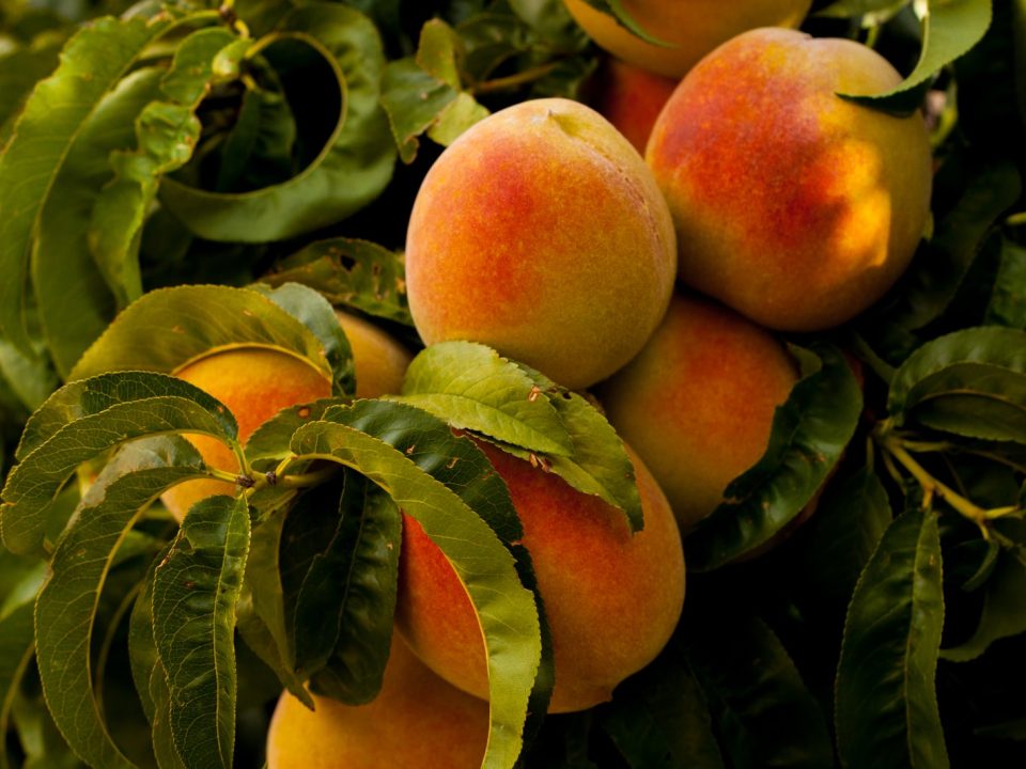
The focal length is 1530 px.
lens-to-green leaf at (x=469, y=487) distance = 0.33 meters.
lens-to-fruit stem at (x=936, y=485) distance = 0.39 meters.
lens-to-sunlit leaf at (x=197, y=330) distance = 0.37 meters.
